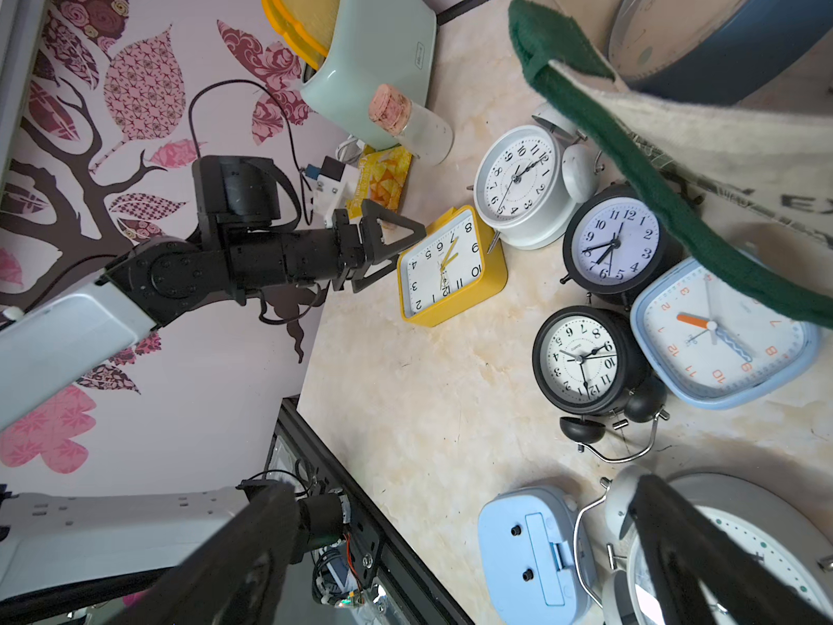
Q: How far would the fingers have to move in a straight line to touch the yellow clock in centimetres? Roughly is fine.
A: 35
